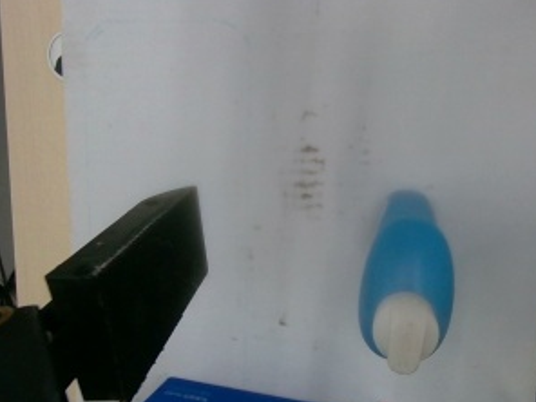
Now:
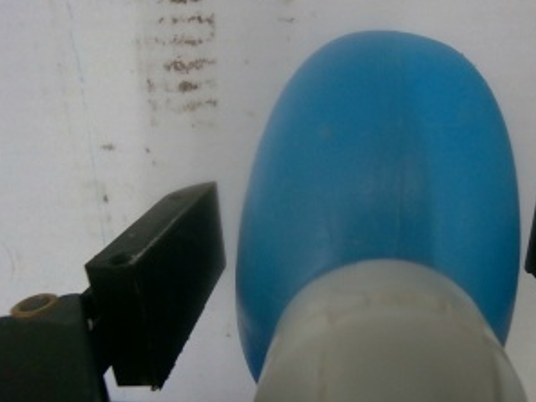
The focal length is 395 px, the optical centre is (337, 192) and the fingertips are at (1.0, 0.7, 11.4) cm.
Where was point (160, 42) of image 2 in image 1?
[293, 172]
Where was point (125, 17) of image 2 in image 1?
[275, 158]
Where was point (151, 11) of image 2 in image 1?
[289, 156]
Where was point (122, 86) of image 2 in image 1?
[269, 194]
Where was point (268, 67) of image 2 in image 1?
[352, 188]
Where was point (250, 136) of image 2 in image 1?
[339, 225]
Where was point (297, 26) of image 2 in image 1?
[370, 166]
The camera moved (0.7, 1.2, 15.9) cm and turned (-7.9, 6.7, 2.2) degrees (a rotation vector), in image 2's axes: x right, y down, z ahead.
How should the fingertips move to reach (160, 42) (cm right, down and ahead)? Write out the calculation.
Same point in image 1: (293, 172)
Lens distortion: small
Without the rotation = (293, 172) rotated by (7.9, -6.7, -2.2) degrees = (242, 118)
Disparity in x = 242 - 160 = 82 px
Pixels from centre = 242 - 337 = -95 px
Depth = (focal length * move right - pixels from centre * move ahead) / disparity = (395 * 0.7 - (-95) * 15.9) / 82 = (276.5 - (-1510.5)) / 82 = 1787 / 82 = 21.8 cm
Right of the camera: about -9.9 cm
Down from the camera: about -8.4 cm
Offset = (right, down, depth) - fingertips = (-9.9, -8.4, 21.8) - (1.0, 0.7, 11.4) = (-10.9, -9.1, 10.4) cm
If I closed now, would that point be between the fingertips? no
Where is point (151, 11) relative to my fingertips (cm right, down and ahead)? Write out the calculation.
Same point in image 1: (289, 156)
Lens distortion: small
Without the rotation = (289, 156) rotated by (7.9, -6.7, -2.2) degrees = (237, 101)
Disparity in y = 101 - 11 = 90 px
Pixels from centre = 101 - 192 = -91 px
Depth = (focal length * move down - pixels from centre * move ahead) / disparity = (395 * 1.2 - (-91) * 15.9) / 90 = (474 - (-1446.9)) / 90 = 1920.9 / 90 = 21.3 cm
Right of the camera: about -10.2 cm
Down from the camera: about -9.9 cm
Offset = (right, down, depth) - fingertips = (-10.2, -9.9, 21.3) - (1.0, 0.7, 11.4) = (-11.2, -10.6, 9.9) cm
If I closed now, would that point be between the fingertips? no
